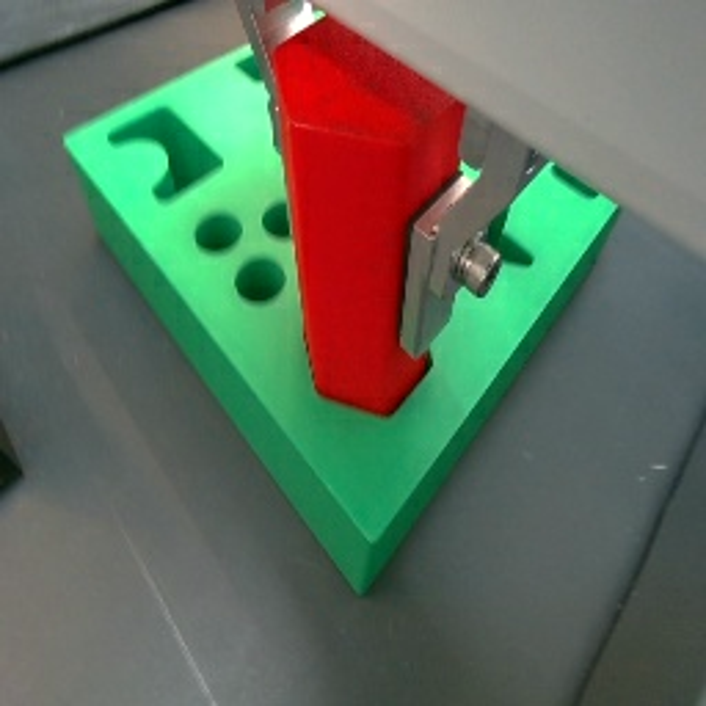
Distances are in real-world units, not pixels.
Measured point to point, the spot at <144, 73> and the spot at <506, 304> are 33.5 cm apart.
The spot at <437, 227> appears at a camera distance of 10.8 cm.
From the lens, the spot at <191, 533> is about 18.7 cm away.
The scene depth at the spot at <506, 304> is 19.1 cm.
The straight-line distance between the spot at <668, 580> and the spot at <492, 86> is 18.1 cm.
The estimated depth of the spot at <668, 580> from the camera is 17.2 cm.
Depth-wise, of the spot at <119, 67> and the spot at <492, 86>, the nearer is the spot at <492, 86>.
